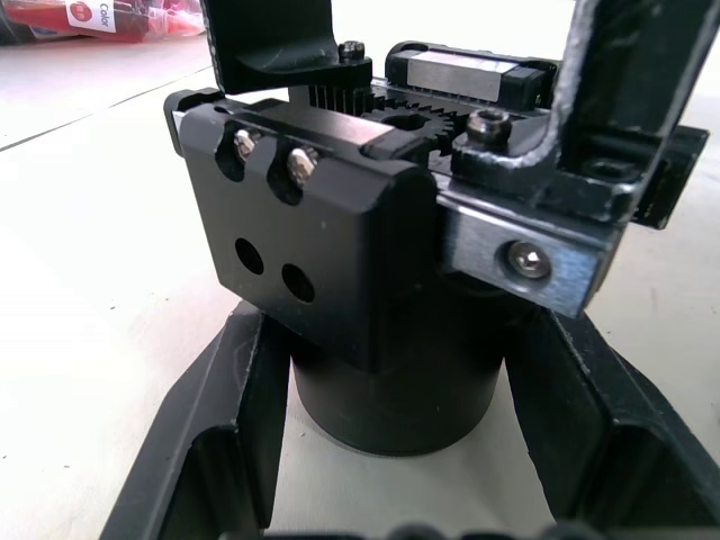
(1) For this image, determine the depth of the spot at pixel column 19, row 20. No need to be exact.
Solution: About 14 inches.
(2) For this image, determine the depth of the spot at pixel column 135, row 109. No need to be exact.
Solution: About 10 inches.
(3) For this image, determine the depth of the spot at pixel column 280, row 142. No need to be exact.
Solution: About 2 inches.
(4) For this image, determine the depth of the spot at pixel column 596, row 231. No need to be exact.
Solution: About 2 inches.
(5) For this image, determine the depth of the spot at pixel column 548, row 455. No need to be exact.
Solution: About 3 inches.
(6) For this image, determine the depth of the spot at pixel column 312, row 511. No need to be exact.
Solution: About 3 inches.
